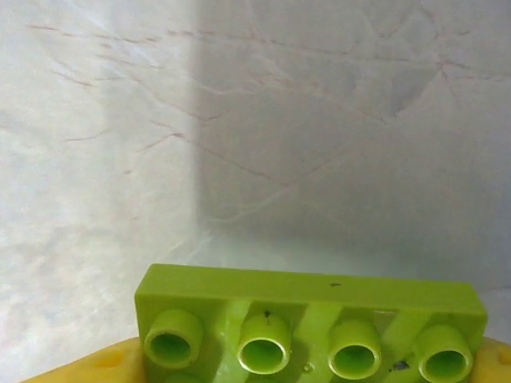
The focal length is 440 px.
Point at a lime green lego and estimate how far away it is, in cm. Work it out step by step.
Pixel: (267, 350)
Opposite edges: (144, 344), (472, 364)
Size in the image = √((472 - 144)² + (364 - 344)²) = 329 px
Real size ≈ 5.8 cm
Distance from the camera = focal length × real size / size in the image = 440 × 5.8 / 329 = 7.8 cm
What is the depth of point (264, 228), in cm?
9.6
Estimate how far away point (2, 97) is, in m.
0.087
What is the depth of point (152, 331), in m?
0.076
